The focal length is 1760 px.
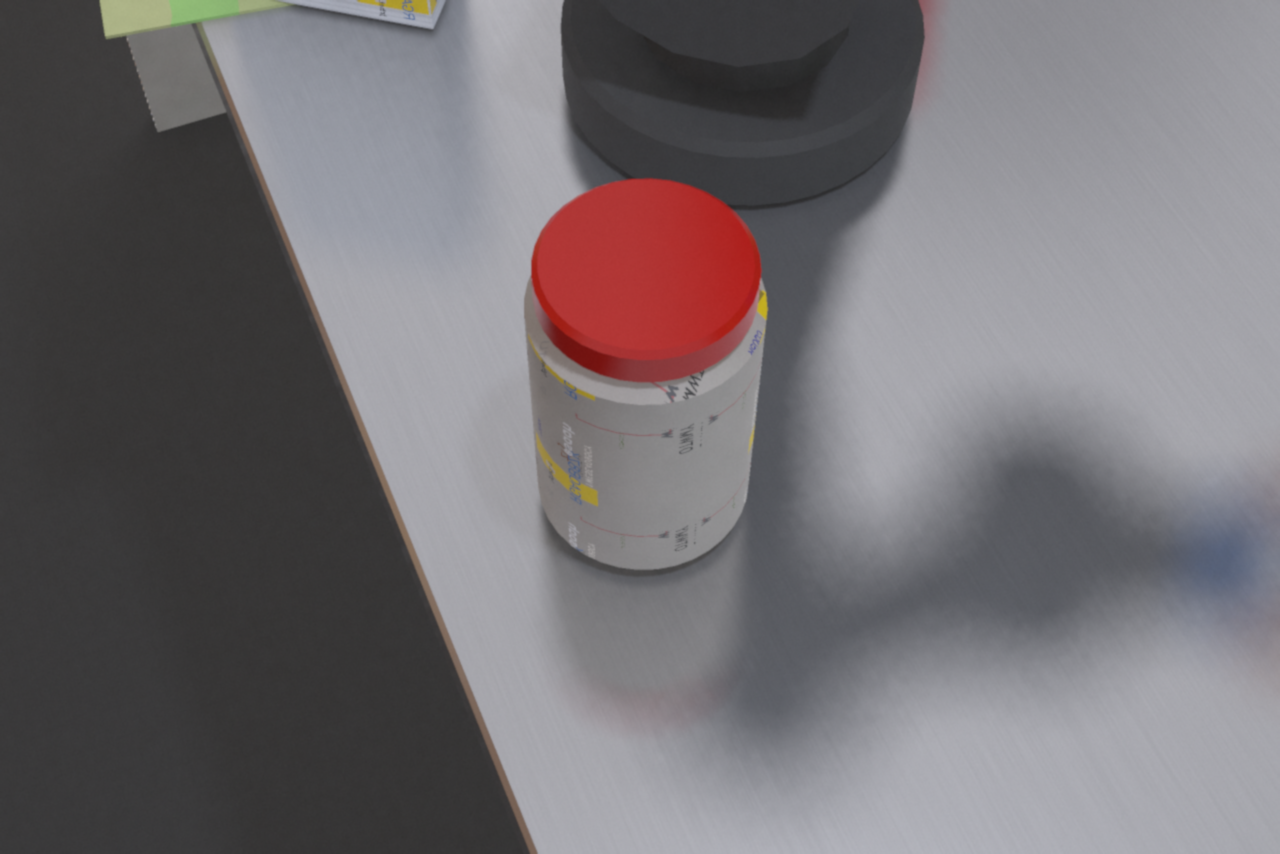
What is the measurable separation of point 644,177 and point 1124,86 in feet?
0.666

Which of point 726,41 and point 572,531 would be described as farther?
point 726,41

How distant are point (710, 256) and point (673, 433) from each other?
0.174ft

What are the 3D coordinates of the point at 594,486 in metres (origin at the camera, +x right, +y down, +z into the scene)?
(-0.014, 0.019, 0.548)

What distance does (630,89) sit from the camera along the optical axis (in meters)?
0.665

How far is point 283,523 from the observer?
4.707 feet

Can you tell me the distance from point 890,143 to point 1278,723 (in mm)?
264

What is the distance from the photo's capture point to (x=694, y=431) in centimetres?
52.1

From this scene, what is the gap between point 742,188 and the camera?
667 mm

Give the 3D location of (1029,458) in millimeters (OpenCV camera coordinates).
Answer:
(136, 11, 617)

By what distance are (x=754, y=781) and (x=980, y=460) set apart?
0.476 feet

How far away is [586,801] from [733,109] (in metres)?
0.266

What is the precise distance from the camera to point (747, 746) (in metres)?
0.558

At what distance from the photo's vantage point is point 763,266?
66.4cm

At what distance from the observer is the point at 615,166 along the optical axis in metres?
0.691

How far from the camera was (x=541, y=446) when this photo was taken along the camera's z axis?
1.839 ft

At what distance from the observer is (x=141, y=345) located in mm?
1532

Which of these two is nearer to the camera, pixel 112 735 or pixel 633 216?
pixel 633 216

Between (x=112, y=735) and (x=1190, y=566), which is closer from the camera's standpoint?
(x=1190, y=566)

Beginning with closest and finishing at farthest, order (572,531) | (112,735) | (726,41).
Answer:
(572,531)
(726,41)
(112,735)

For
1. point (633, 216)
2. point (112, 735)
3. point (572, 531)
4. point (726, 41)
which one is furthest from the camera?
point (112, 735)

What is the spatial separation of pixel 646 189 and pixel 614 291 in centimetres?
3.9

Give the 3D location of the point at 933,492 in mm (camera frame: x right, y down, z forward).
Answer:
(102, 23, 610)
